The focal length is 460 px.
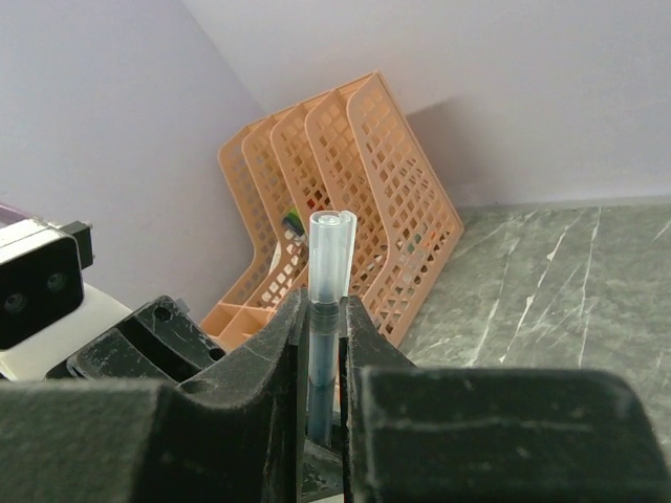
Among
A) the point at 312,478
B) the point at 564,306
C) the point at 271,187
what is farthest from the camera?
the point at 271,187

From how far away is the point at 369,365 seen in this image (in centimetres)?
8.7

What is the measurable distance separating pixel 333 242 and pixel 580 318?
16.82 inches

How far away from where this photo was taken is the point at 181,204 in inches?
31.25

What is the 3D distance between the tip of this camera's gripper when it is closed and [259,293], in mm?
613

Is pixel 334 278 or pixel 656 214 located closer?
pixel 334 278

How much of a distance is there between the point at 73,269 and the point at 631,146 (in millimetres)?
585

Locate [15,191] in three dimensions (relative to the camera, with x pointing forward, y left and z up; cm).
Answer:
(64.2, 45.0, 8.5)

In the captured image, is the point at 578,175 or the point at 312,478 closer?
the point at 312,478

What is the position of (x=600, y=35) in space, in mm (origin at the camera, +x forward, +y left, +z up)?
(460, -274, 225)

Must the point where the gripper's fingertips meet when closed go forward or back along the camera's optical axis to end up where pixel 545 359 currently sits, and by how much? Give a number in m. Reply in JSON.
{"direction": "forward", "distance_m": 0.306}

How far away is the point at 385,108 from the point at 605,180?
301 mm

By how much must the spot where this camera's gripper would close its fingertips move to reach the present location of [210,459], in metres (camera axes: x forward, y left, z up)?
(-0.098, 0.012, -0.006)

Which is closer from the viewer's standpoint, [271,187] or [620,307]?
[620,307]

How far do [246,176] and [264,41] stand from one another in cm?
22.6

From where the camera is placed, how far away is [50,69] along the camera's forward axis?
2.187 ft

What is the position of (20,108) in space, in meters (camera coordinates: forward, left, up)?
(0.644, 0.445, 0.202)

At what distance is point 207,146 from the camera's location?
2.691ft

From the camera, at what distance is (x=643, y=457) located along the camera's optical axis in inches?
1.21

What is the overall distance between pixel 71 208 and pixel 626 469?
78.1cm

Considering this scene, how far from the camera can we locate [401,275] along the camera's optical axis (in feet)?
1.98

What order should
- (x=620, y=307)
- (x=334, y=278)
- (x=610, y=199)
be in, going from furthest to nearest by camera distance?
(x=610, y=199)
(x=620, y=307)
(x=334, y=278)

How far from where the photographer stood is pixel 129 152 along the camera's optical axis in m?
0.74

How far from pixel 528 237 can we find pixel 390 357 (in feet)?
1.88

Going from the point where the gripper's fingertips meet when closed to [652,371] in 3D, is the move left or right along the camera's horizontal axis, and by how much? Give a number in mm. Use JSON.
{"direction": "right", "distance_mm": 281}

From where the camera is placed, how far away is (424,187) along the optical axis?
0.65 meters

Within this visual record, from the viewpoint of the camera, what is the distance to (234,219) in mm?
857
